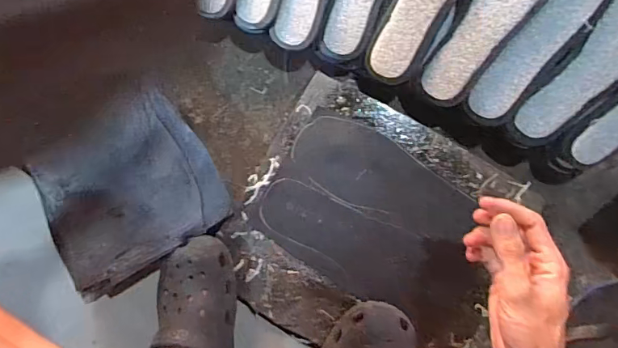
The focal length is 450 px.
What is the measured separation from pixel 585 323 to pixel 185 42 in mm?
667

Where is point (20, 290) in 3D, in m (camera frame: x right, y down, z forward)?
(-0.390, 0.156, 0.591)

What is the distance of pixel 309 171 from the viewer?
577 millimetres

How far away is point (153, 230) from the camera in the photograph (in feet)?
1.795

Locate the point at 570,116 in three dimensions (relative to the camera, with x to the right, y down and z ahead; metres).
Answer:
(0.312, -0.070, 0.557)

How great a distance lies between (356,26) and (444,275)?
0.332 m

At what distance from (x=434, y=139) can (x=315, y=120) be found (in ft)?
0.497

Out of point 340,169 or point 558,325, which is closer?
point 558,325

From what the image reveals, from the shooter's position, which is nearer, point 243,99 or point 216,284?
point 216,284

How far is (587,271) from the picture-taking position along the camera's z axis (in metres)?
0.622

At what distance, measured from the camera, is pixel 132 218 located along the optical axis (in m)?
0.546

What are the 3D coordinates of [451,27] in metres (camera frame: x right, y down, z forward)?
(0.169, -0.176, 0.539)

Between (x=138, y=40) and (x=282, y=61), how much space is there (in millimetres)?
209

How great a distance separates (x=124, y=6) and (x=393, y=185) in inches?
17.45

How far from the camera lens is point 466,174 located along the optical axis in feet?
1.906

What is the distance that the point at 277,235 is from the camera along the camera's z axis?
1.892ft

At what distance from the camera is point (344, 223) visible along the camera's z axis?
1.855 feet

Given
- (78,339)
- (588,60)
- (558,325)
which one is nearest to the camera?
(558,325)

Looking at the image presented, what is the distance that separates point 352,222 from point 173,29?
1.213 ft

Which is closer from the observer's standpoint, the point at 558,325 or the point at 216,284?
the point at 558,325

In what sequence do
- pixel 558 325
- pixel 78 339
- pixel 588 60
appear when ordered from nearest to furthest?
pixel 558 325 → pixel 588 60 → pixel 78 339

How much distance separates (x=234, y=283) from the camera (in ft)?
1.886

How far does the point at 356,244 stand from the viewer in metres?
0.565
